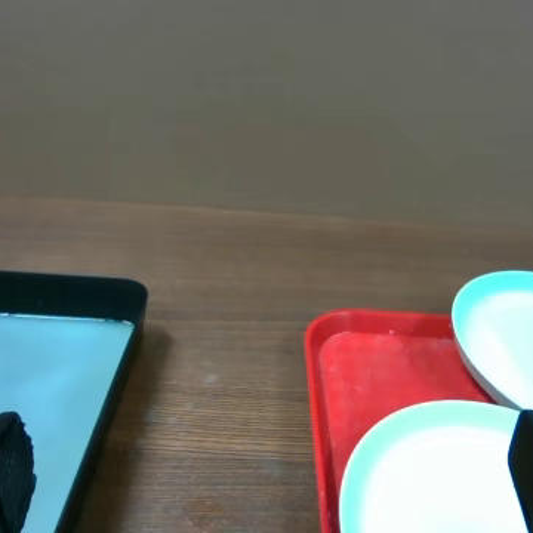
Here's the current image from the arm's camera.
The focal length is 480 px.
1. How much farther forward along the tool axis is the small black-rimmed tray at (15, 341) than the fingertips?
Only counting the approach direction, the small black-rimmed tray at (15, 341) is forward of the fingertip plane by 23.1 cm.
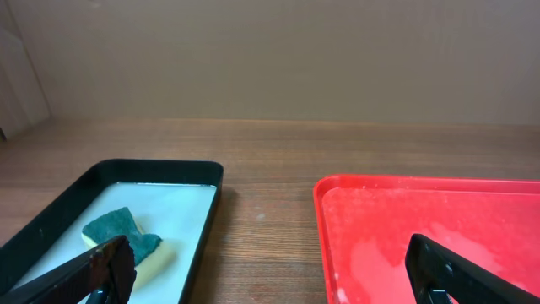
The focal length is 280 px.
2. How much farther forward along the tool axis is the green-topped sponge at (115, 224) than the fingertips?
Only counting the approach direction, the green-topped sponge at (115, 224) is forward of the fingertip plane by 15.9 cm.
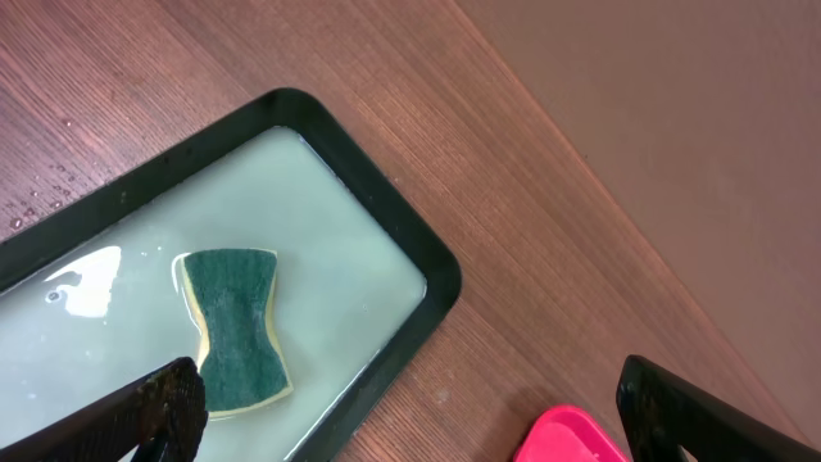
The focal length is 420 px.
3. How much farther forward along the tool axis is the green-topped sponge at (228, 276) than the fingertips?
Only counting the approach direction, the green-topped sponge at (228, 276) is forward of the fingertip plane by 12.7 cm.
